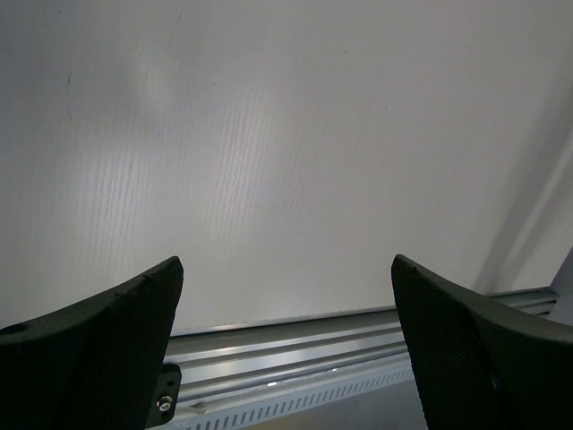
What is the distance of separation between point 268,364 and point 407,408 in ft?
1.237

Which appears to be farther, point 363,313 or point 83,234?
point 363,313

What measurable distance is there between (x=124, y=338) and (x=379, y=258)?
1.134 feet

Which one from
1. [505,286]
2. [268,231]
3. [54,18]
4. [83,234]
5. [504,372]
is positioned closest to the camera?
[504,372]

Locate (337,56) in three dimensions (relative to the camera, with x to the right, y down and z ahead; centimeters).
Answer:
(3.9, -12.8, 27.6)

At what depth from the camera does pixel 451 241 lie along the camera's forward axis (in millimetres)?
462

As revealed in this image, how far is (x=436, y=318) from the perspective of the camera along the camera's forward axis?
3.97 inches

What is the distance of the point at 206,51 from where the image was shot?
230 millimetres

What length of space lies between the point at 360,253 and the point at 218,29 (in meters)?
0.260

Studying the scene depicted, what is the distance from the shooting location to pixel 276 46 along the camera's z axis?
0.250 meters

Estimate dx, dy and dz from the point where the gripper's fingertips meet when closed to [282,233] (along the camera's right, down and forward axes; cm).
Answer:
(-0.3, -0.3, 17.3)

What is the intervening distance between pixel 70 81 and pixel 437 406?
0.789 ft

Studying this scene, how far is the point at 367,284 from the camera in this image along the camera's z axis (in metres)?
0.414

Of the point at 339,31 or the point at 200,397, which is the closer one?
the point at 339,31

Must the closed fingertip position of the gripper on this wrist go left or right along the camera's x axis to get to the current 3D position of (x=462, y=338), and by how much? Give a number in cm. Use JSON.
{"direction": "right", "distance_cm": 4.6}

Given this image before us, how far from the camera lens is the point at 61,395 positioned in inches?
2.72

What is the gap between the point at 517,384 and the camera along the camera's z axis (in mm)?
65

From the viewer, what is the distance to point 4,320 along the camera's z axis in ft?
0.775

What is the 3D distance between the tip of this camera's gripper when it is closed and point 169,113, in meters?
0.145

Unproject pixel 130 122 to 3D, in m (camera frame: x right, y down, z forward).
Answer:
(-0.103, -0.062, 0.225)

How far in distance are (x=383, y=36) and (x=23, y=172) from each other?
282 millimetres

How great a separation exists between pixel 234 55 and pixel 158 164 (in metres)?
0.092

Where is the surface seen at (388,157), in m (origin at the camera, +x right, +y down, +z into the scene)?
(0.100, -0.060, 0.346)

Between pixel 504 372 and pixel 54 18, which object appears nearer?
pixel 504 372

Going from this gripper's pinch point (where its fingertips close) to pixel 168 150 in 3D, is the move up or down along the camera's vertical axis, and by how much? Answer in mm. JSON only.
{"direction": "up", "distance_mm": 64}

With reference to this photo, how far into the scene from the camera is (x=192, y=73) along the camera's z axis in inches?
9.10

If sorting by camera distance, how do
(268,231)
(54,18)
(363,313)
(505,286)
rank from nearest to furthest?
(54,18) → (268,231) → (363,313) → (505,286)
